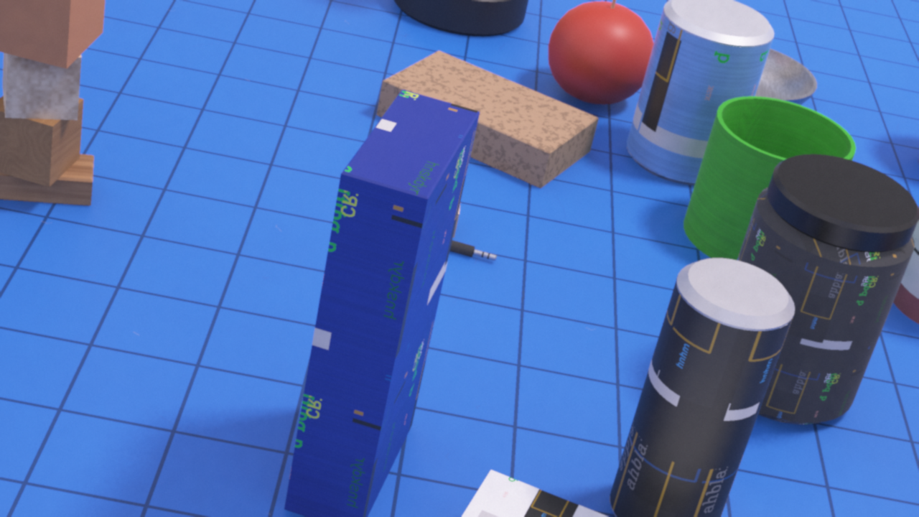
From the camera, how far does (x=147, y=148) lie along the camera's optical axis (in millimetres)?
963

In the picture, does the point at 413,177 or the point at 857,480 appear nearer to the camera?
the point at 413,177

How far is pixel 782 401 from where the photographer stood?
0.83 m

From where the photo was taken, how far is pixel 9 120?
0.86 metres

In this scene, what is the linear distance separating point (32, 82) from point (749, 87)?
0.46 m

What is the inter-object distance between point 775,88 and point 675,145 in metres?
0.20

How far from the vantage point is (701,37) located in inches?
39.40

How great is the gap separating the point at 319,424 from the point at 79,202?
0.28m

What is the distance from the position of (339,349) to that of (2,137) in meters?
0.30

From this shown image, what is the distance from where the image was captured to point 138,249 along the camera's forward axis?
0.87 m

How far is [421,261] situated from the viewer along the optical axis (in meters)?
0.65

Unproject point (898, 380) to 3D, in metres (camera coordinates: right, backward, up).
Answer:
(0.251, -0.901, -0.070)

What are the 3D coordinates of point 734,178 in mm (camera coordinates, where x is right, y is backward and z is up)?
(166, -950, 48)

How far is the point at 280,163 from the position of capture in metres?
0.98

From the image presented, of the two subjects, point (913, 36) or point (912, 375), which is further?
point (913, 36)

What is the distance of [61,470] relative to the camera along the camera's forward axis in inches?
27.80

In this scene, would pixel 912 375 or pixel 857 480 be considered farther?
pixel 912 375
